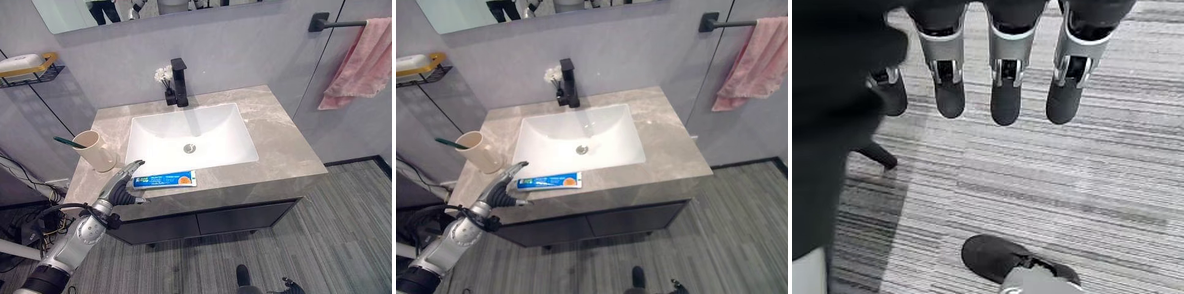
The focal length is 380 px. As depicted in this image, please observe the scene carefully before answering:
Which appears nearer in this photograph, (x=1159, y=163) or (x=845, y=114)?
(x=845, y=114)

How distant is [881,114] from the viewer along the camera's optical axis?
0.233 ft

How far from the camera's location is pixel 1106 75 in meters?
0.67

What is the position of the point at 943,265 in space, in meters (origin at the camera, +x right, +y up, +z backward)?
(-0.075, -0.201, -0.624)

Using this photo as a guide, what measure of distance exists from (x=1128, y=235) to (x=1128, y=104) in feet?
0.69

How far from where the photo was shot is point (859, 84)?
0.07 metres

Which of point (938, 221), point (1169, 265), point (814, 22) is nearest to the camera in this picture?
point (814, 22)

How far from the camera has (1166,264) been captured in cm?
55.4

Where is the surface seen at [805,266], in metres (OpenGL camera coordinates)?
(-0.033, -0.022, -0.066)

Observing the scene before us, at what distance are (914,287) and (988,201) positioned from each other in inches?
7.65

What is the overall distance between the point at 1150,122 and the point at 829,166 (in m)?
0.63

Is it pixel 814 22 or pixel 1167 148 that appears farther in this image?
pixel 1167 148

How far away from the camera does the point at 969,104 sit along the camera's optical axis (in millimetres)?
705

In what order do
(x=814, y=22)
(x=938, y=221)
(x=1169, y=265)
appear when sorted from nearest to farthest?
1. (x=814, y=22)
2. (x=1169, y=265)
3. (x=938, y=221)

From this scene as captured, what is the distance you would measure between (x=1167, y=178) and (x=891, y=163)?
0.46 meters

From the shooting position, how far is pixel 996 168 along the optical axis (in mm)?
656

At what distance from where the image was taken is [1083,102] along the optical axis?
0.66 m

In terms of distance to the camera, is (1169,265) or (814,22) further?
(1169,265)

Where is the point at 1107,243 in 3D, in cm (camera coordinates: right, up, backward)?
(18.4, -14.9, -58.0)

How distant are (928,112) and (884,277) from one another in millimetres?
310

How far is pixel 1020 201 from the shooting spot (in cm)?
63.0

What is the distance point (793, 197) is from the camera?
0.06 m

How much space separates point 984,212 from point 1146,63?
1.165ft
